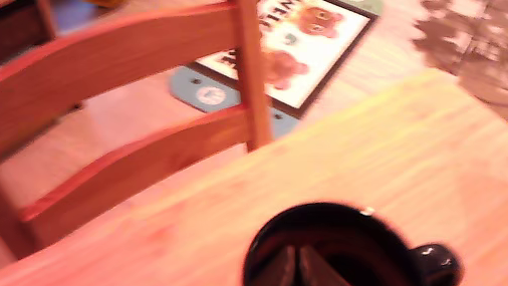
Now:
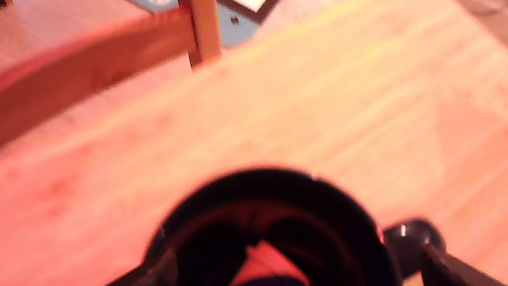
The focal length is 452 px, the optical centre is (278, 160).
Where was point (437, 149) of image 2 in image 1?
[460, 208]
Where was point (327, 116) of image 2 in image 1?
[366, 182]
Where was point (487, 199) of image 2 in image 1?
[506, 248]
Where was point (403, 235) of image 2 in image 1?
[426, 253]
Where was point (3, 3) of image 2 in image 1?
[77, 107]
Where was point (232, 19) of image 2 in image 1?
[276, 115]
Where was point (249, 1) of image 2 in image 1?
[290, 100]
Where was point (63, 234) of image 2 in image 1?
[164, 269]
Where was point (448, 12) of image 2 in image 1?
[463, 101]
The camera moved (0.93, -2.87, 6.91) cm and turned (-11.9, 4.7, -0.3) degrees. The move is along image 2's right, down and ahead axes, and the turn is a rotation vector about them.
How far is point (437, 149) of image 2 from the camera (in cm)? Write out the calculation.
Match in image 1: (460, 208)
Lens distortion: small
With the camera's turn undone = (460, 208) rotated by (11.9, -4.7, 0.3) degrees = (418, 115)
Parallax in y = 115 − 149 = -34 px
Pixels from centre = 115 − 160 = -45 px
Depth = (focal length × move down − pixels from centre × move ahead) ÷ parallax = (452 × (-2.87) − (-45) × 6.91) ÷ (-34) = (-1297.24 − (-310.95)) ÷ (-34) = -986.29 ÷ (-34) = 29.0 cm
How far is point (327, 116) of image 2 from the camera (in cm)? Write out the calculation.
Match in image 1: (366, 182)
Lens distortion: small
With the camera's turn undone = (366, 182) rotated by (11.9, -4.7, 0.3) degrees = (329, 88)
Parallax in y = 88 − 116 = -28 px
Pixels from centre = 88 − 160 = -72 px
Depth = (focal length × move down − pixels from centre × move ahead) ÷ parallax = (452 × (-2.87) − (-72) × 6.91) ÷ (-28) = (-1297.24 − (-497.52)) ÷ (-28) = -799.72 ÷ (-28) = 28.6 cm
